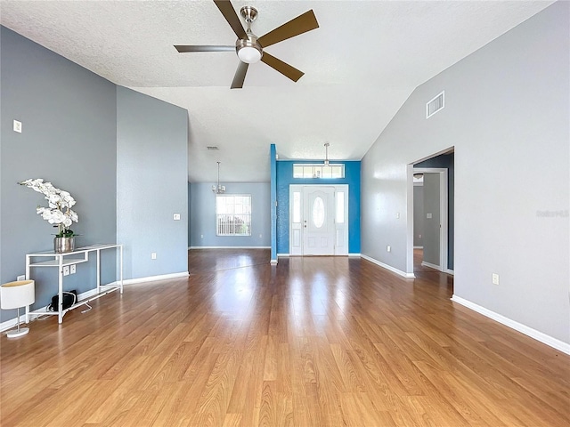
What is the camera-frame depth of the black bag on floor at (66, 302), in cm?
306.3
